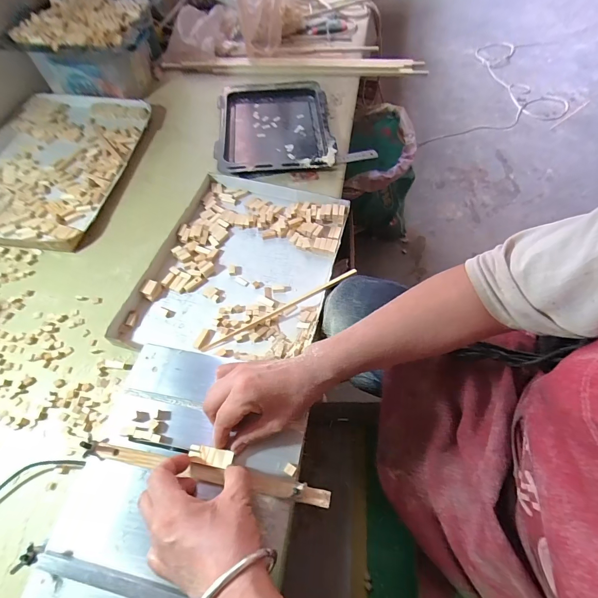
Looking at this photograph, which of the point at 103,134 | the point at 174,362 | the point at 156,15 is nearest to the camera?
the point at 174,362

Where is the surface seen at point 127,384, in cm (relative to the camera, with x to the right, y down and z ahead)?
(-21.0, 10.4, 41.3)

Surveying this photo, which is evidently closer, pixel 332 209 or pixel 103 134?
pixel 332 209

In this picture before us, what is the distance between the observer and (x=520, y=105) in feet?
6.734

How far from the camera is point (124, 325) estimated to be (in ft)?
1.762

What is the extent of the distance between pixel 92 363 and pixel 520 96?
2.692 metres

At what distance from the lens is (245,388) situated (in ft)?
1.079

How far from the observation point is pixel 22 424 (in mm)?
470

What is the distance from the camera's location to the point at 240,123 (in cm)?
83.1

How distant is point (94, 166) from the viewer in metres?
0.743

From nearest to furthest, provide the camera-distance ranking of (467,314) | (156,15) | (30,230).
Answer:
(467,314) → (30,230) → (156,15)

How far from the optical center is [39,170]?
0.743 meters

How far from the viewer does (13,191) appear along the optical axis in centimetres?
70.1

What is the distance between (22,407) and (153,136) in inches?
25.88

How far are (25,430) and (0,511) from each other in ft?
0.311

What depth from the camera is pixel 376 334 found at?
35.5cm

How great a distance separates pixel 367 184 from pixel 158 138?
1.971 feet

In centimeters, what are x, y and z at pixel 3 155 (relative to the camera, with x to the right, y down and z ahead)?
(-66.5, -32.3, 75.9)

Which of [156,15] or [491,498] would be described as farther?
[156,15]

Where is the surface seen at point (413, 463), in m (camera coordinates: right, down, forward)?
(0.156, 0.223, 0.458)

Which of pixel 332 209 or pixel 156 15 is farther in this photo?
pixel 156 15

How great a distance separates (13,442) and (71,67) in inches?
33.20

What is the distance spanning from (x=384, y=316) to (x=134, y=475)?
31.9cm
